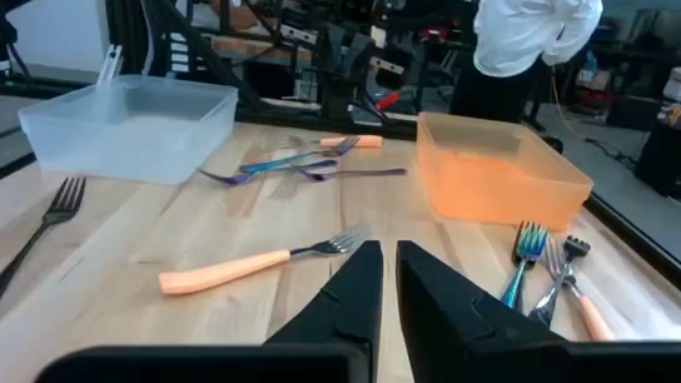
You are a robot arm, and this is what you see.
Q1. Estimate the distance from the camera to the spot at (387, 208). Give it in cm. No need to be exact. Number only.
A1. 45

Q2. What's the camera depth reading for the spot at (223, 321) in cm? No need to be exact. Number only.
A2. 29

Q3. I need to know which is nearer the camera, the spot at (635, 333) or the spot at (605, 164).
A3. spot at (635, 333)

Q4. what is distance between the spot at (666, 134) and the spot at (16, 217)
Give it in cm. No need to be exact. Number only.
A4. 359

